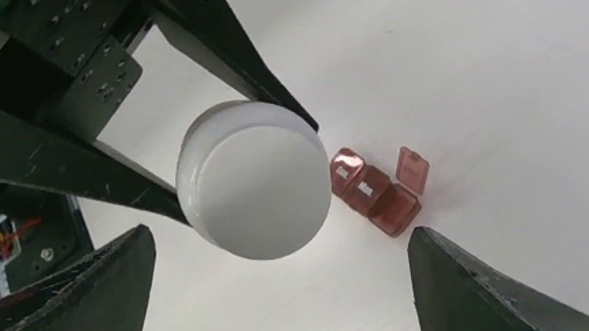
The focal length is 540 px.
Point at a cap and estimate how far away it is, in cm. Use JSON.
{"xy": [255, 178], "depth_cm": 14.8}
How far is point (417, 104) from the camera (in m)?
0.483
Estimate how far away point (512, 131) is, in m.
0.441
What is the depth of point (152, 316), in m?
0.521
